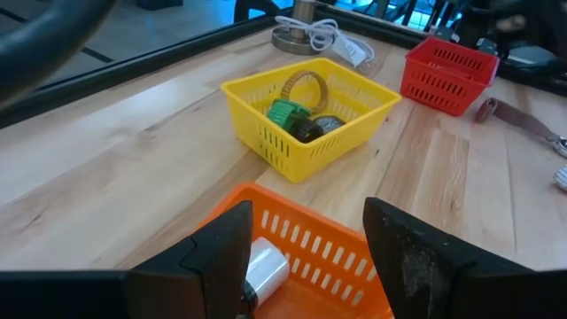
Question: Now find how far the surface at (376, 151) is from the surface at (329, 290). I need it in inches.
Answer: 7.2 inches

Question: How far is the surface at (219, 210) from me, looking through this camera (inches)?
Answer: 6.2 inches

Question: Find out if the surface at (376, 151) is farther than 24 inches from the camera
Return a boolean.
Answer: false

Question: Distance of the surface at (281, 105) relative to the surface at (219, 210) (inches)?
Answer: 5.9 inches

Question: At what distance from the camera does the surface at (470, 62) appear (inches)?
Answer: 18.5 inches

